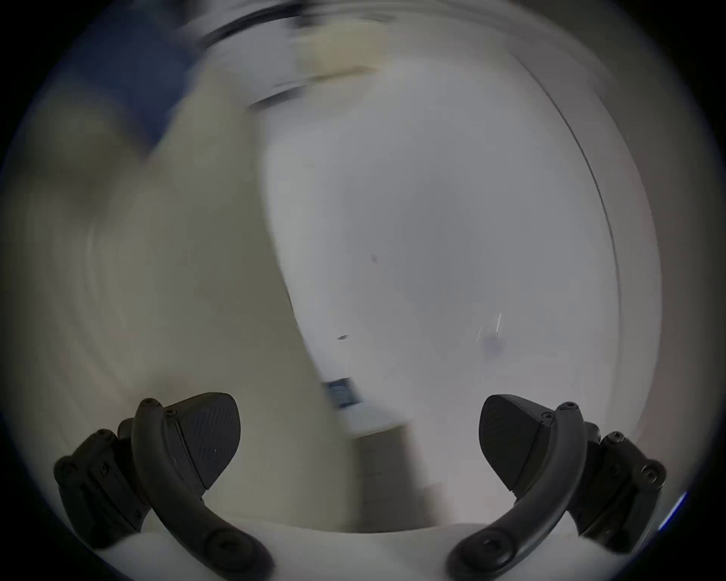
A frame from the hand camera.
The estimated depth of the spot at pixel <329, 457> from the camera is 64.0 centimeters.
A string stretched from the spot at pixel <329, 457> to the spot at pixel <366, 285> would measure 78.5 centimeters.
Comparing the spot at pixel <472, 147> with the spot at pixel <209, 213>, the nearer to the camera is the spot at pixel <209, 213>.
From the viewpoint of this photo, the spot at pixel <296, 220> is 105.9 centimeters away.
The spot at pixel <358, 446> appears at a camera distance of 96.6 centimeters.
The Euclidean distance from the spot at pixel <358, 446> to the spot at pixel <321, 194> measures 137.0 centimeters.
